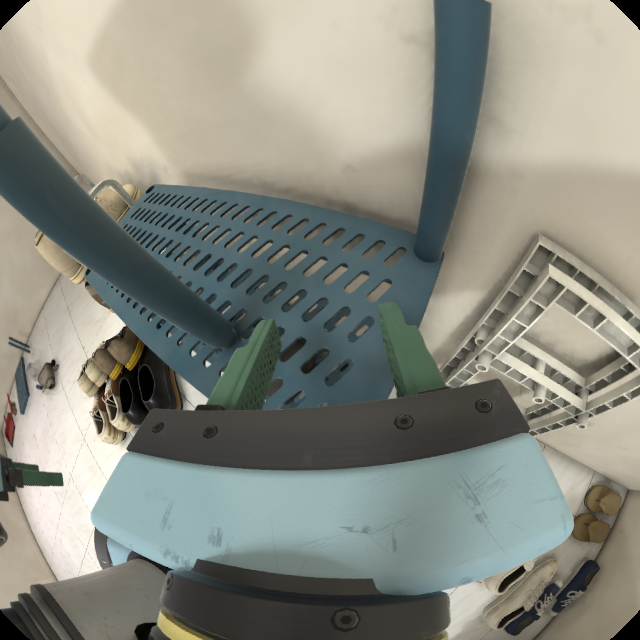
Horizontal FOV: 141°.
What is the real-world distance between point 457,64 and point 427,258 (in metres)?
0.16

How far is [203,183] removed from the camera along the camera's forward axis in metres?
0.40

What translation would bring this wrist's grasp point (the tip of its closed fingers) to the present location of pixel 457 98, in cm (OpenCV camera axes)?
(6.2, -11.1, -7.1)

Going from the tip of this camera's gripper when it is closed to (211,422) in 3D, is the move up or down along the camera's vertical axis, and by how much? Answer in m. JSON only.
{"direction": "down", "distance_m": 0.026}

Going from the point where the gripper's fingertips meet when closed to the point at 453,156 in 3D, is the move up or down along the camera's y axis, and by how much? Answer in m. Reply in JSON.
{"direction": "up", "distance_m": 0.096}

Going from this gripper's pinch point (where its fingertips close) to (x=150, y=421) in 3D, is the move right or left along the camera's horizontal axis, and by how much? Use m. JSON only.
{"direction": "left", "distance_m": 0.060}

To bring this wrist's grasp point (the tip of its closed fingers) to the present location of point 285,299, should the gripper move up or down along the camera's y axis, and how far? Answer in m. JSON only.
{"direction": "up", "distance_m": 0.021}

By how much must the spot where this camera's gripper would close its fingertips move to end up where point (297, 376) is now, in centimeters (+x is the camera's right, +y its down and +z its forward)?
(-2.2, 4.0, 4.4)

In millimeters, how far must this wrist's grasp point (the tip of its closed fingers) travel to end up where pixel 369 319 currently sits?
316

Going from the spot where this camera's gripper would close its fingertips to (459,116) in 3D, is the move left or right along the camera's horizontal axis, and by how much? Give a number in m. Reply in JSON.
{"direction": "right", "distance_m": 0.066}

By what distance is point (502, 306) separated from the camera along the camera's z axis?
217 millimetres

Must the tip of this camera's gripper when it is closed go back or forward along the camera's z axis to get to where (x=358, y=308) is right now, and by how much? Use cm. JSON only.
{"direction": "forward", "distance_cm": 5.7}

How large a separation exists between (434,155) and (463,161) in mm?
18

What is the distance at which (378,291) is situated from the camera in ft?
1.33

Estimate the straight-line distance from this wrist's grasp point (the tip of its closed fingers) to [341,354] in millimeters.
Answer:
52

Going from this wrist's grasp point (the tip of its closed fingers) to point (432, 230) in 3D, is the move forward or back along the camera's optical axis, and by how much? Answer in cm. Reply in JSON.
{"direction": "forward", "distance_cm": 2.4}

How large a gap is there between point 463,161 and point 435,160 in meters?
0.02

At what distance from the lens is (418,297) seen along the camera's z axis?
0.668ft

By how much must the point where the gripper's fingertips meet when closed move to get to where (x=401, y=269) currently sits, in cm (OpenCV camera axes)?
(6.6, -4.7, 6.4)

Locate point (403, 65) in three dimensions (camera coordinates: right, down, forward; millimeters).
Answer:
(53, -160, 102)
